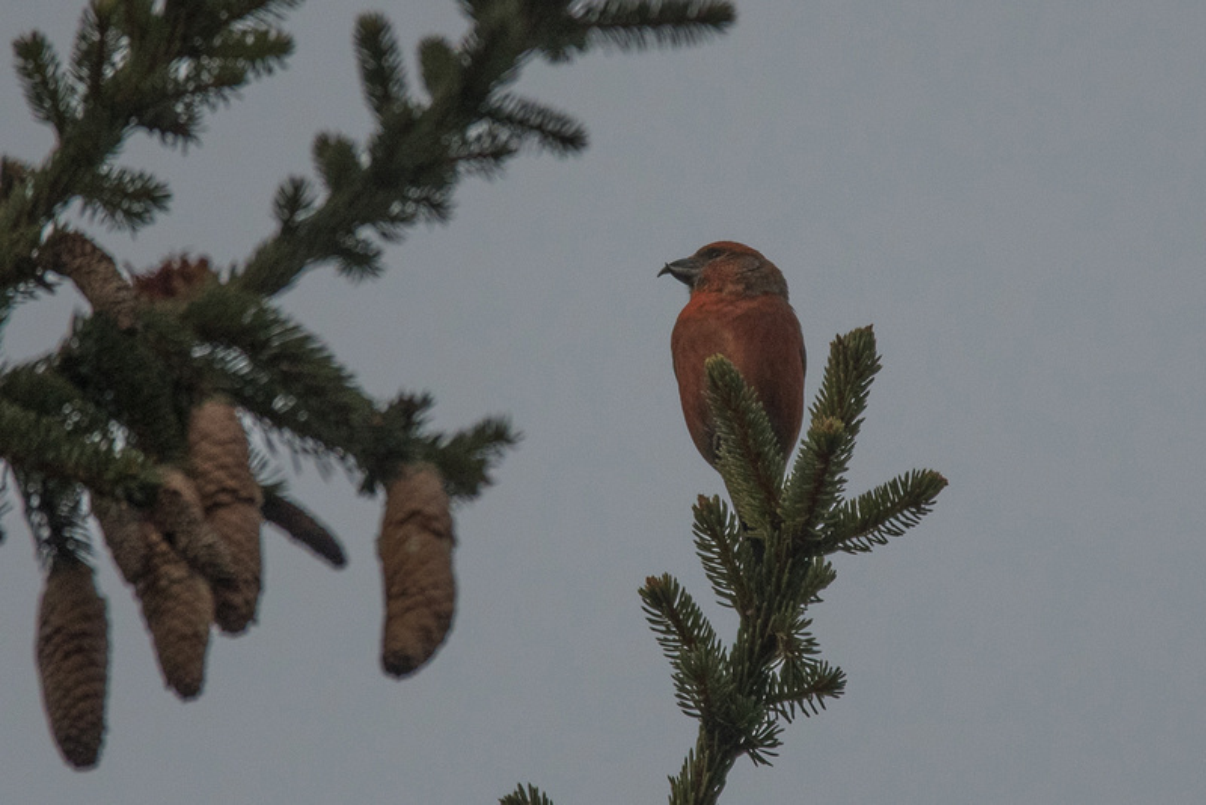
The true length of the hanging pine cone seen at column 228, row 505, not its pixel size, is 0.115 metres.
